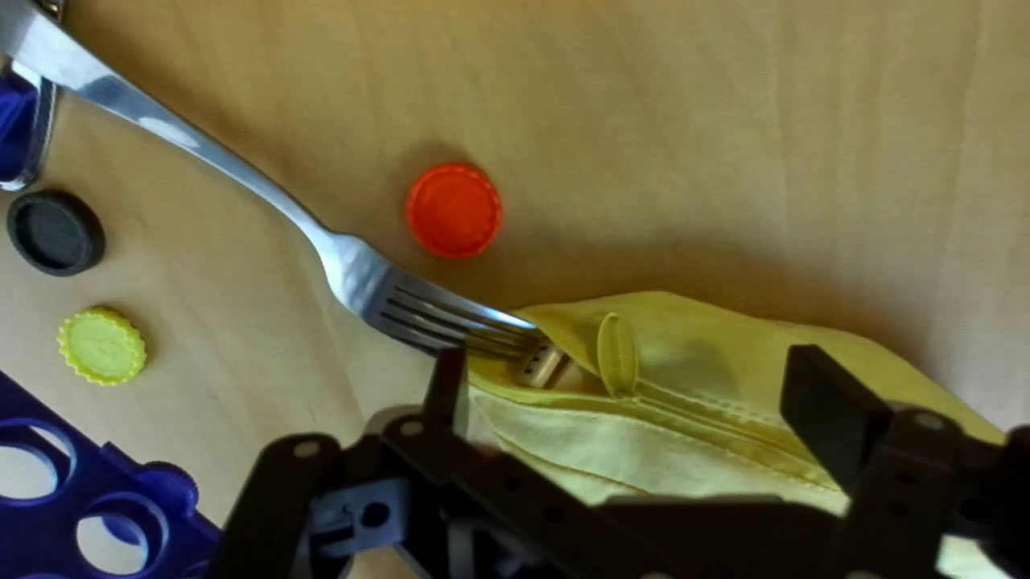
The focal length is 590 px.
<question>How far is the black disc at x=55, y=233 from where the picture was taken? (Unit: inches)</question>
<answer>8.5 in.</answer>
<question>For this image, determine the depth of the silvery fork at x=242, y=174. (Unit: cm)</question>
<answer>20.0 cm.</answer>
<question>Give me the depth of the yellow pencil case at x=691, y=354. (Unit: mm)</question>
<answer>186 mm.</answer>
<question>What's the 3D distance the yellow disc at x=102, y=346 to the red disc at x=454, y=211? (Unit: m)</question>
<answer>0.154 m.</answer>
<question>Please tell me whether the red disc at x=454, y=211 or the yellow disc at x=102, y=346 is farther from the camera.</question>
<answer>The yellow disc.</answer>
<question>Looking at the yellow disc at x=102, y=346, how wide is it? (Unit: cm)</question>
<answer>3.2 cm.</answer>
